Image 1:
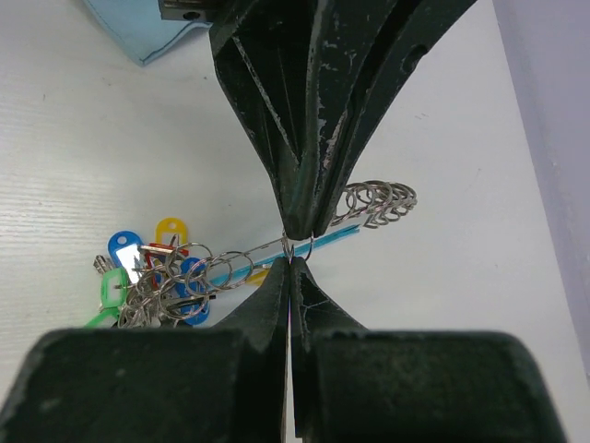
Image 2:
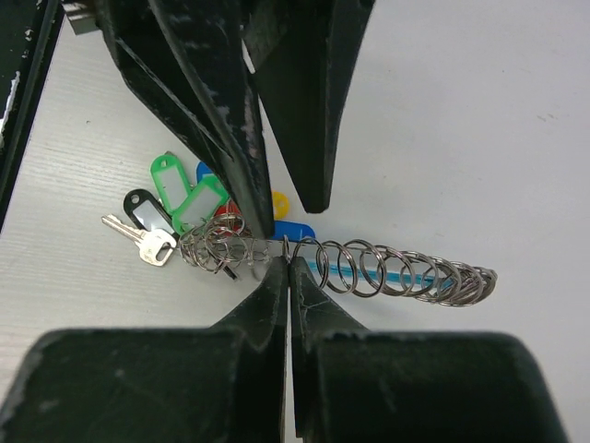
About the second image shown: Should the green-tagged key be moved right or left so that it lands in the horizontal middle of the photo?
right
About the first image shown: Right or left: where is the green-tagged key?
left
